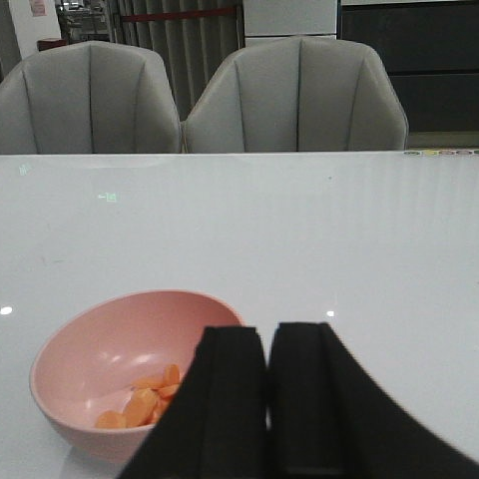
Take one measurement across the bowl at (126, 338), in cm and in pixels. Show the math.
Actual size ≈ 13.4 cm
Edge pixels: (60, 433), (178, 290)
Size in the image = √((178 - 60)² + (433 - 290)²) = 185 px
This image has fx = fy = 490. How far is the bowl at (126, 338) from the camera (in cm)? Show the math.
Depth = focal length · actual size / size in the image = 490 · 13.4 / 185 = 35.5 cm
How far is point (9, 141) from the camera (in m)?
1.096
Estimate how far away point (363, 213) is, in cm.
62.4
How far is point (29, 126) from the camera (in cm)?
112.1
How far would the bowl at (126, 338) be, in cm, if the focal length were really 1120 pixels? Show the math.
Depth = focal length · actual size / size in the image = 1120 · 13.4 / 185 = 81.1 cm
